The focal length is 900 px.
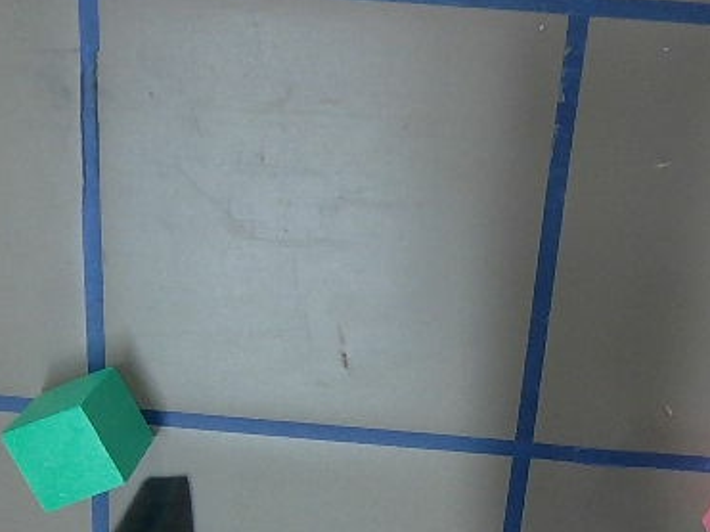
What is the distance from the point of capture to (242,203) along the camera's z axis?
47.4cm

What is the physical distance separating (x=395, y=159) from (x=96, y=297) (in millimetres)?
182

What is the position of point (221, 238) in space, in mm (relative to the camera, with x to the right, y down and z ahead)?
(-71, -15, 481)

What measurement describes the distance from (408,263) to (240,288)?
9.2cm

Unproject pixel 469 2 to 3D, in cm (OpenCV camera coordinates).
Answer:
(5.6, -12.8, 43.3)

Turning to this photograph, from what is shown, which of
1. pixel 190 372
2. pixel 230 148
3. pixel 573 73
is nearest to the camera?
pixel 573 73

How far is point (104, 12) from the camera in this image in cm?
45.3

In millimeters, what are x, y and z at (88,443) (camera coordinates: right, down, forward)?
(-136, 91, 466)

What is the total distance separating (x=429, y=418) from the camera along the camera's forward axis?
1.638 ft

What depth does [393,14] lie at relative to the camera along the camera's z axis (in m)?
0.438

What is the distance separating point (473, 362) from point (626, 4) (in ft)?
0.656

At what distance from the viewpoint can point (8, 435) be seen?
47.0cm

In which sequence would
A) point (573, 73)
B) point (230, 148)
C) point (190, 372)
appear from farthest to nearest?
1. point (190, 372)
2. point (230, 148)
3. point (573, 73)

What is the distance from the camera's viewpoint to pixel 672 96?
43.5 cm

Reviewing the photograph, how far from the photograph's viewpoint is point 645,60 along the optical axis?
0.432 meters

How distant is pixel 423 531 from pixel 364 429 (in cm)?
7.3

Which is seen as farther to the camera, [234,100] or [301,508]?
[301,508]

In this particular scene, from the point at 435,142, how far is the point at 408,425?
160 mm

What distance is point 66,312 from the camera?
19.78 inches

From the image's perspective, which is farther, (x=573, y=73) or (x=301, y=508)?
(x=301, y=508)

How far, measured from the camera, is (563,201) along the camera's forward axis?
45.6cm

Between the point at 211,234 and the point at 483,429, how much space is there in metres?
0.184

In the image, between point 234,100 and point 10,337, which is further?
point 10,337
